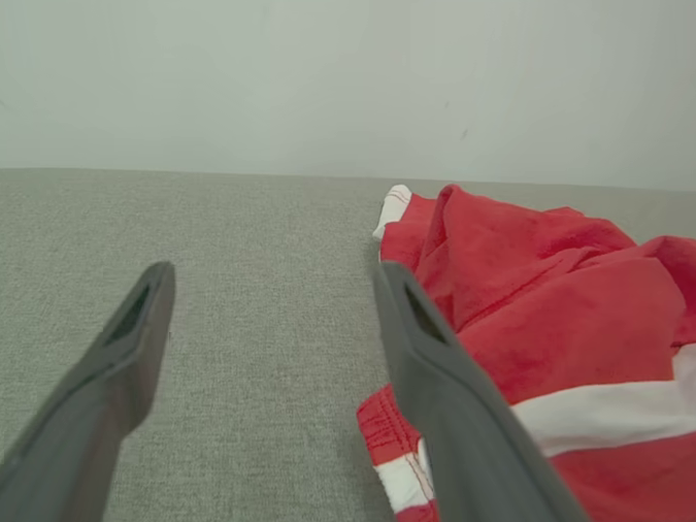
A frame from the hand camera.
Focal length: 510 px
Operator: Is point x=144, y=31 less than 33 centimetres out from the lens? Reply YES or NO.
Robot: NO
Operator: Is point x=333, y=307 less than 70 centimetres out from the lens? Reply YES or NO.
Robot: YES
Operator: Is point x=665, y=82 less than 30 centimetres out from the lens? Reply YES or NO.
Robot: NO
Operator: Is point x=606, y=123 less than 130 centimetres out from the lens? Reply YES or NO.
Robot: YES
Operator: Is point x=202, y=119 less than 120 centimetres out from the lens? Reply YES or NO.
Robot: YES
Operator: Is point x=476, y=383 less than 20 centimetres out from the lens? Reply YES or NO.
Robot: YES
